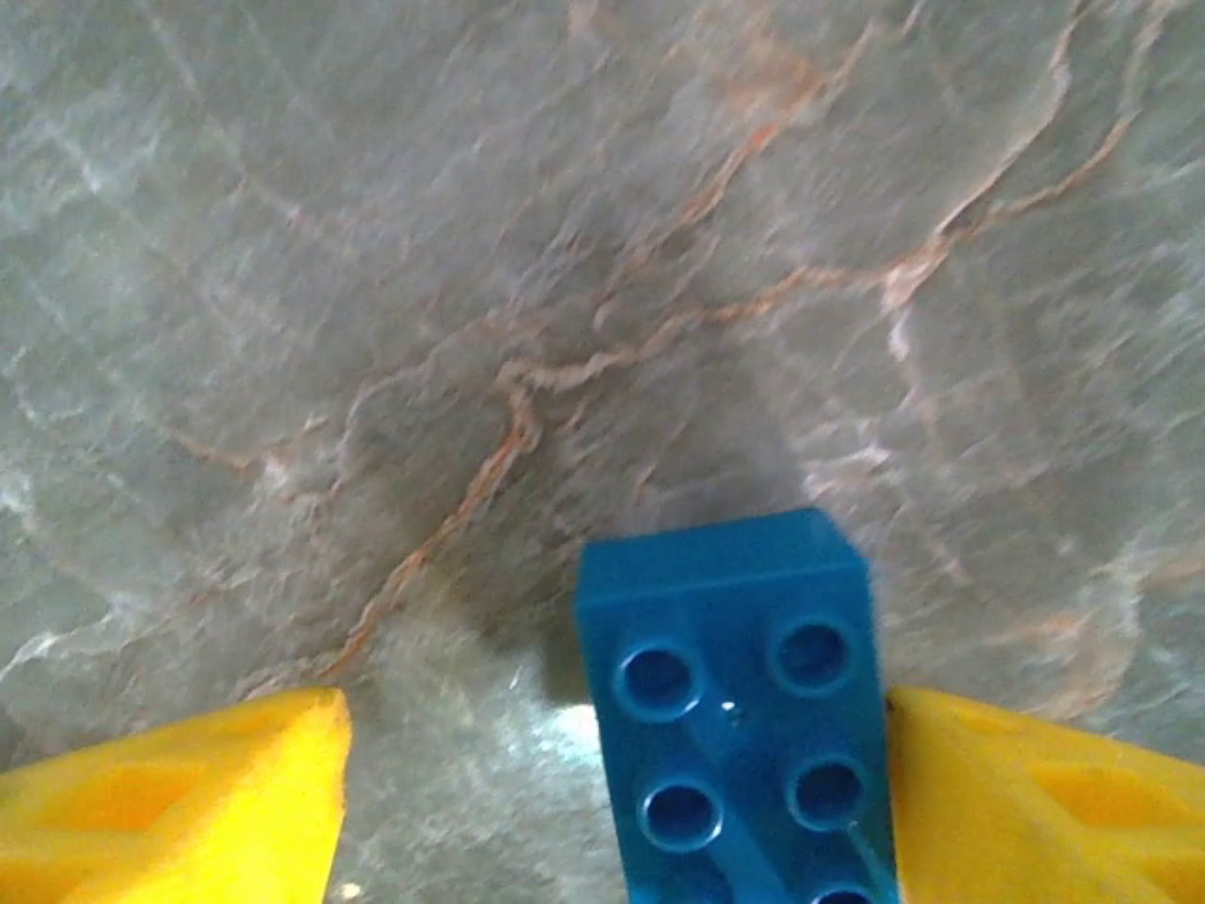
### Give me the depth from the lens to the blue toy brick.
8.0 cm.

